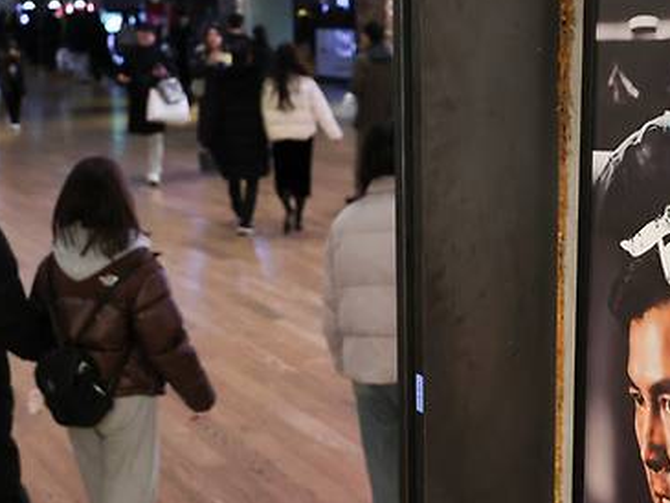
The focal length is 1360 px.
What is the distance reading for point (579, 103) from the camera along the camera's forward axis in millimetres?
2310

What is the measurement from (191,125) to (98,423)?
1471 cm

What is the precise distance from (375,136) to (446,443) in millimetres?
1854

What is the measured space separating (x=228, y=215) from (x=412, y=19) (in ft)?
30.6

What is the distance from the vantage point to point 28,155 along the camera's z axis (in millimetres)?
15573

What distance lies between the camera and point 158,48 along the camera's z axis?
12.8m

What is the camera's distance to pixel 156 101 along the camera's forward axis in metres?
12.2

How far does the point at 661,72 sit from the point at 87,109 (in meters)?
20.0

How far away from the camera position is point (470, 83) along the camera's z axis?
223 cm

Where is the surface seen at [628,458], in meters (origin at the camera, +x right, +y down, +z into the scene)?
(0.50, 0.35, 2.29)

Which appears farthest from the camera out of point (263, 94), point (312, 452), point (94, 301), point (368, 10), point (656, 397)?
point (368, 10)

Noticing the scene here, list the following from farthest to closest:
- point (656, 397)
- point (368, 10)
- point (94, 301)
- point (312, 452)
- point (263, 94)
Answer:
point (368, 10) > point (263, 94) > point (312, 452) > point (94, 301) > point (656, 397)

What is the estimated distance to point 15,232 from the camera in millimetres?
10736

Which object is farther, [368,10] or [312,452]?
[368,10]

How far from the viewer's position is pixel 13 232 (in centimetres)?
1074

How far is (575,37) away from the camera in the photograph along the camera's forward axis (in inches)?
90.2

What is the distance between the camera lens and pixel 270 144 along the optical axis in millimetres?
10773

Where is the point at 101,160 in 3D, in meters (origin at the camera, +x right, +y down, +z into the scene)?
(-0.68, -0.27, 4.04)

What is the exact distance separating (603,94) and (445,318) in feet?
1.50

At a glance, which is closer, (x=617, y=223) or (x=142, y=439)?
(x=617, y=223)

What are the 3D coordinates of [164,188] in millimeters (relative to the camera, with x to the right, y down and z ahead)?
(-1614, -600, 13009)

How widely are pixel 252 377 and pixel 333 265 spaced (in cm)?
287
